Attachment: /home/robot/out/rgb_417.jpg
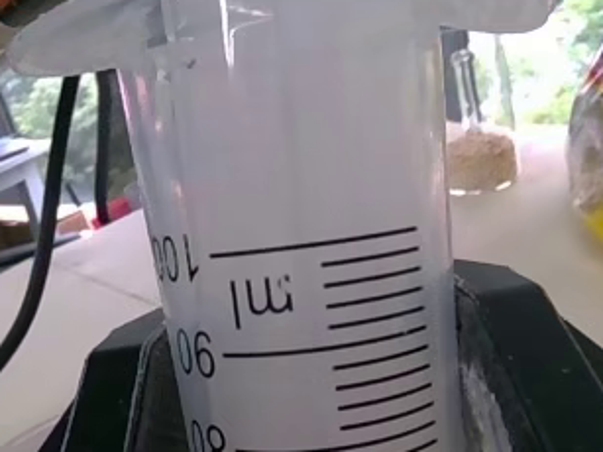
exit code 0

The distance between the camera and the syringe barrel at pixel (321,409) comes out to 0.08 metres.
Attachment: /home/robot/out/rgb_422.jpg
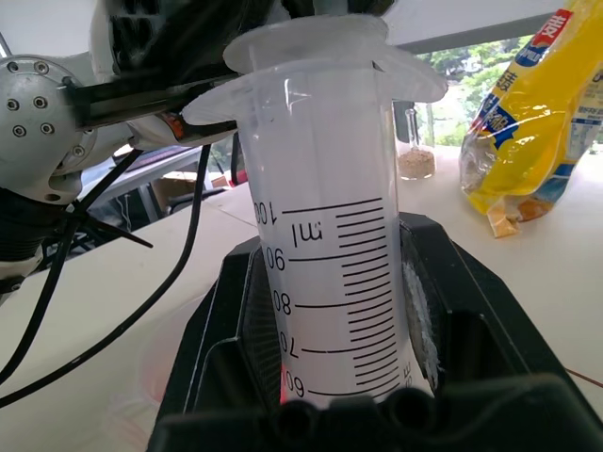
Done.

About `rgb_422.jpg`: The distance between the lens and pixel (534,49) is 0.34 metres.
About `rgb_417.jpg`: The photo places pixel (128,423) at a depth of 0.07 metres.
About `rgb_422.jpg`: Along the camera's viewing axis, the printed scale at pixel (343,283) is 0.08 metres out.
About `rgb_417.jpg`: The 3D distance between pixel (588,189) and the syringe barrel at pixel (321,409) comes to 0.36 metres.
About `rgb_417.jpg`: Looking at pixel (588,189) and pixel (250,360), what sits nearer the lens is pixel (250,360).
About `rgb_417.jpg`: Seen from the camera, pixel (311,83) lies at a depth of 0.08 metres.
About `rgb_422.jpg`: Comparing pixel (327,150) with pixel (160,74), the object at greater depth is pixel (160,74).
